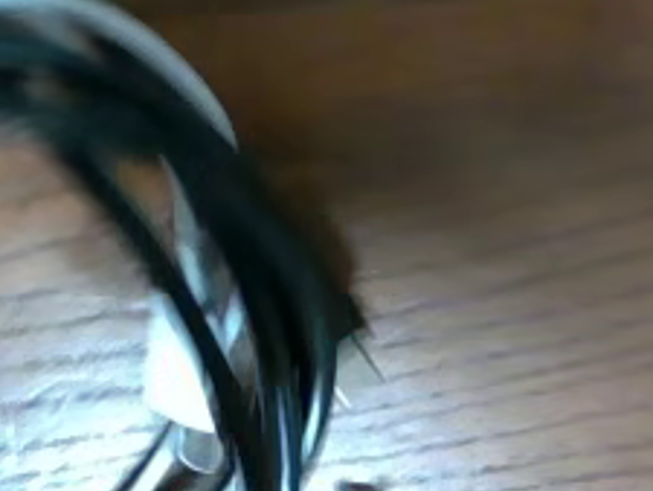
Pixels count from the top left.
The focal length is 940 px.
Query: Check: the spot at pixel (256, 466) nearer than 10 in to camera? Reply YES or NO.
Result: YES
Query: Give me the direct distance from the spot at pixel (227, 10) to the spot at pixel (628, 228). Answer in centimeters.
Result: 6
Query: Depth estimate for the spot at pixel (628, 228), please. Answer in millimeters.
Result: 137
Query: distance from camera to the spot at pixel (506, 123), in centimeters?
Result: 13
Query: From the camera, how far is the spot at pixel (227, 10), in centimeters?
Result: 13
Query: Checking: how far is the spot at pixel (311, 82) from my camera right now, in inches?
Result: 5
